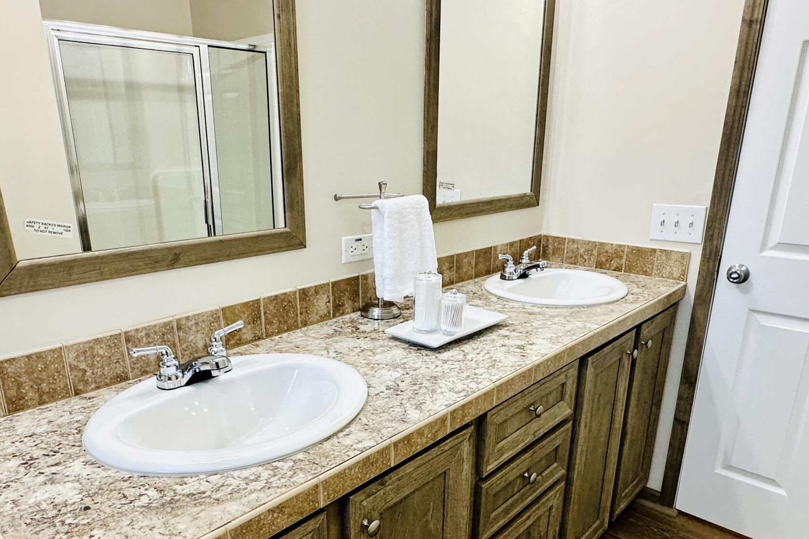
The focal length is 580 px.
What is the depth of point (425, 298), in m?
1.413
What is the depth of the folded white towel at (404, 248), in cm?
157.6
